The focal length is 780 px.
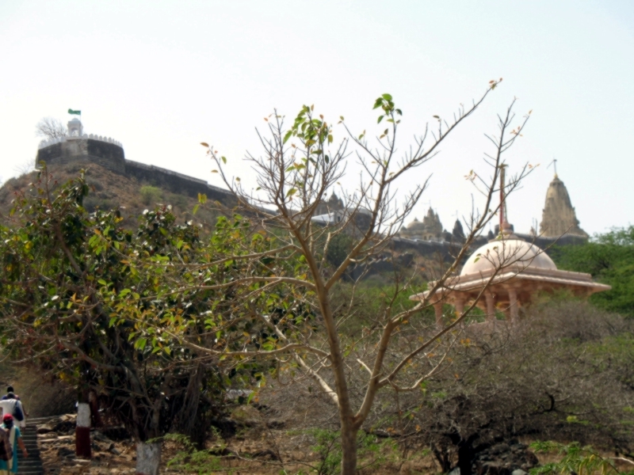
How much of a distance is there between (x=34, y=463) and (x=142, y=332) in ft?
9.87

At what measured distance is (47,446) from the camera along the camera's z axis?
28.9 ft

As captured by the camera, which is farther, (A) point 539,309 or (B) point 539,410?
(A) point 539,309

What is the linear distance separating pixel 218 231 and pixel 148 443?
6.78ft

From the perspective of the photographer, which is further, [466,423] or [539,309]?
[539,309]

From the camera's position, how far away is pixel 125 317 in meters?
6.19

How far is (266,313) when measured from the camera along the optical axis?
6188 mm

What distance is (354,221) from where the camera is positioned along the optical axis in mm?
4398

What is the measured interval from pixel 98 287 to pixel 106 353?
66cm

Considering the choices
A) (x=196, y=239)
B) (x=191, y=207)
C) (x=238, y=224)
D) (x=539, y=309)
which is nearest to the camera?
(x=238, y=224)

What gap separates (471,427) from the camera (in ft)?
23.3

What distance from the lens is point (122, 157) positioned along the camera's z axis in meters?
38.2

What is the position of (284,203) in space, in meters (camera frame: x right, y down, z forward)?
(-0.18, -0.18, 4.15)

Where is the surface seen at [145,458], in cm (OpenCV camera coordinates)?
(-155, 200, 702)

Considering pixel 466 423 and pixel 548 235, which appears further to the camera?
pixel 548 235

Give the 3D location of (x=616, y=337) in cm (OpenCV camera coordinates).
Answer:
(486, 163, 1262)

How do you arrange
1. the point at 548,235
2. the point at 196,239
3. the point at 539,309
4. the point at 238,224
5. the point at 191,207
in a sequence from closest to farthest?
the point at 238,224
the point at 196,239
the point at 539,309
the point at 191,207
the point at 548,235

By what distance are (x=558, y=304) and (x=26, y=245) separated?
1235cm

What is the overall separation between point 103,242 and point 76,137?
32509 millimetres

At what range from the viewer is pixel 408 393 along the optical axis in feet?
23.8

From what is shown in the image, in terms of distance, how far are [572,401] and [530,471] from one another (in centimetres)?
157

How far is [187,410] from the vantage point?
7434 mm

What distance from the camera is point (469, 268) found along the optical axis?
18.7 meters
